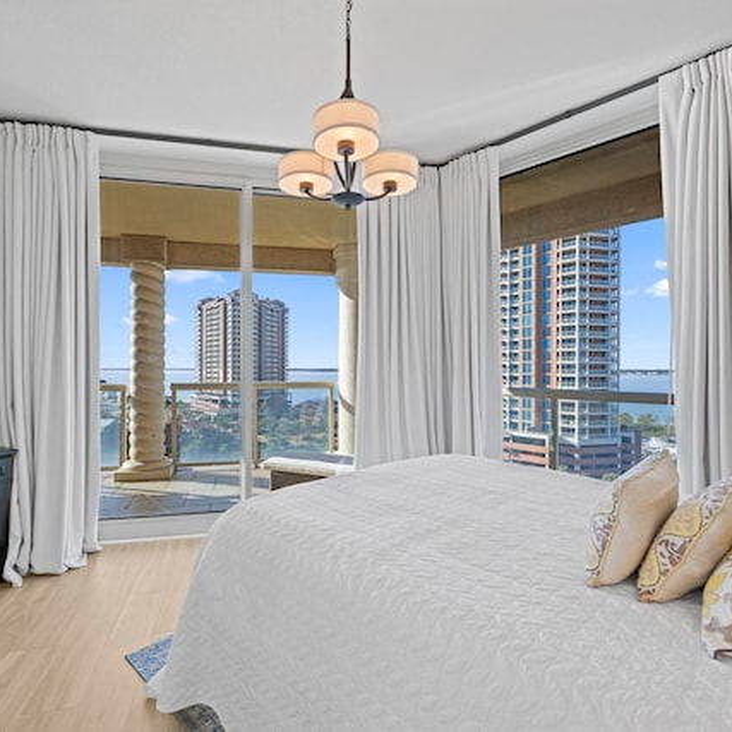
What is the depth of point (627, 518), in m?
1.201
